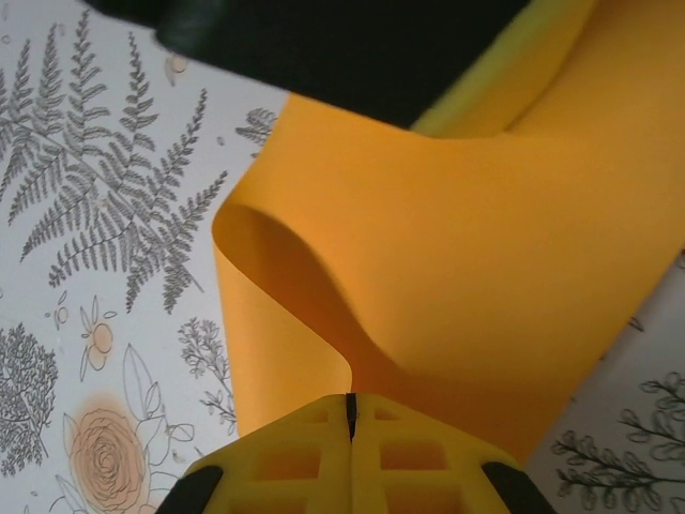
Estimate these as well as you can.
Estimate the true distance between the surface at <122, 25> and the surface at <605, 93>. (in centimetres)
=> 15.6 cm
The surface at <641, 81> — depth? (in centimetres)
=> 8.1 cm
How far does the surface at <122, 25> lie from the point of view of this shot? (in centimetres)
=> 14.8 cm
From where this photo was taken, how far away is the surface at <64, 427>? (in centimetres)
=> 15.8 cm
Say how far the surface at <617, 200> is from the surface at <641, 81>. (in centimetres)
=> 2.3 cm
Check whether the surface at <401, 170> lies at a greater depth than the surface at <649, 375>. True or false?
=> true
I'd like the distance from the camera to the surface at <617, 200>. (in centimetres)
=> 8.3 cm
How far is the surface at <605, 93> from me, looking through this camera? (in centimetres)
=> 8.3 cm
